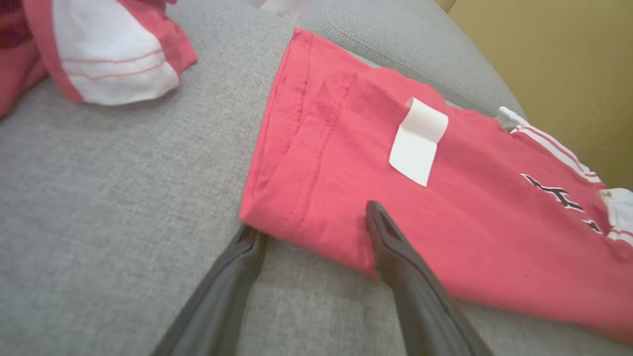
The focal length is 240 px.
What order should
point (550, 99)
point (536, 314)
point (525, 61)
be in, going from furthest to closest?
point (525, 61), point (550, 99), point (536, 314)

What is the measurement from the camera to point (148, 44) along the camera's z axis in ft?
0.331

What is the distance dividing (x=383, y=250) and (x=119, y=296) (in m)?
0.083

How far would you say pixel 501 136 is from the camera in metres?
0.210

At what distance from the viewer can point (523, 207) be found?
0.159 meters

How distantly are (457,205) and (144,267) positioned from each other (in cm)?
15.2

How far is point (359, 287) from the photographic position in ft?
0.317

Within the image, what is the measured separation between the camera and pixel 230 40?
0.170 meters

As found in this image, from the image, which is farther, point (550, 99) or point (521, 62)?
point (521, 62)

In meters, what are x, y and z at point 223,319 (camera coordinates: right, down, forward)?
(-0.024, 0.034, 0.061)

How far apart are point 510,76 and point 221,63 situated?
87.5cm

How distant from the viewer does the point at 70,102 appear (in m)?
0.097

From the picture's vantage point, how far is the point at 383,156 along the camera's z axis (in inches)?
5.45

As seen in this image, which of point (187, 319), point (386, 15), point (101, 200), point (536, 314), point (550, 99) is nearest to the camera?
point (187, 319)

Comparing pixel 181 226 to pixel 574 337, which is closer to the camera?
pixel 181 226

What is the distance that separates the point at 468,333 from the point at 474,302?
0.073 m

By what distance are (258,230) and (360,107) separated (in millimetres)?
103

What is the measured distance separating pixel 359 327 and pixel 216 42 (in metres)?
0.188

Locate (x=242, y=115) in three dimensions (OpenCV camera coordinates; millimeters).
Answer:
(-39, -39, 128)

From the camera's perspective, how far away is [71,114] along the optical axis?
9.4 cm

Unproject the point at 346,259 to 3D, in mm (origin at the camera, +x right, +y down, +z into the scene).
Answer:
(12, 28, 94)

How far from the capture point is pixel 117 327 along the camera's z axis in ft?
0.214
